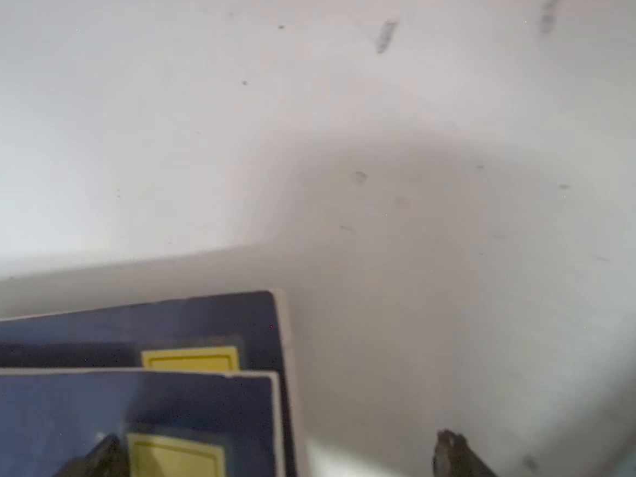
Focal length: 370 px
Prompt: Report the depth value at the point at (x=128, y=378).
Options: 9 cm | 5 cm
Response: 9 cm

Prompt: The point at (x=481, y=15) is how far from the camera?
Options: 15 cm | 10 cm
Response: 10 cm

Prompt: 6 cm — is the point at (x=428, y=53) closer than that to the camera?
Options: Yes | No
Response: No

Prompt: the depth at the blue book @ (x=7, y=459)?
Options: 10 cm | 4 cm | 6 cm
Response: 10 cm

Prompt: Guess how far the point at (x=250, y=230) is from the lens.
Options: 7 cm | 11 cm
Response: 11 cm

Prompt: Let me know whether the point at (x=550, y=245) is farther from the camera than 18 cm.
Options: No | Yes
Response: No

